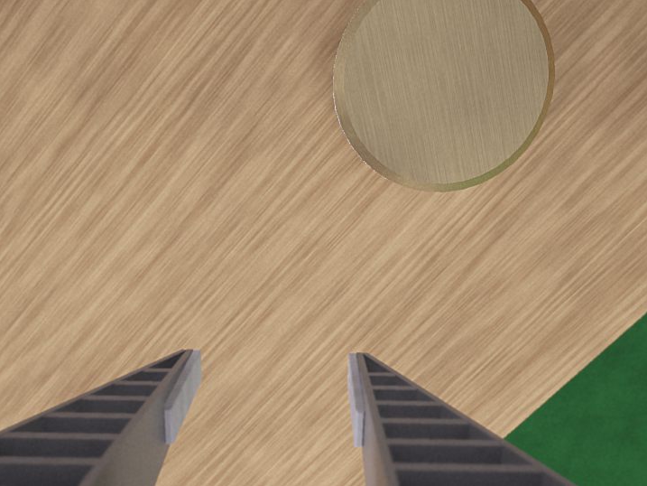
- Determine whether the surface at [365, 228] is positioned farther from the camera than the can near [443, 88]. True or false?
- true
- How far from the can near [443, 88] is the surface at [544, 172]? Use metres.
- 0.074 m
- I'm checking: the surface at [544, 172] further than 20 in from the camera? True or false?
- false
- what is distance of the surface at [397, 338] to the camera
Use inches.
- 10.5 in
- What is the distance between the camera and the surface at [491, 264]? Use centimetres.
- 25.7 cm
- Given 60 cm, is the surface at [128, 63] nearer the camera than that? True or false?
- true
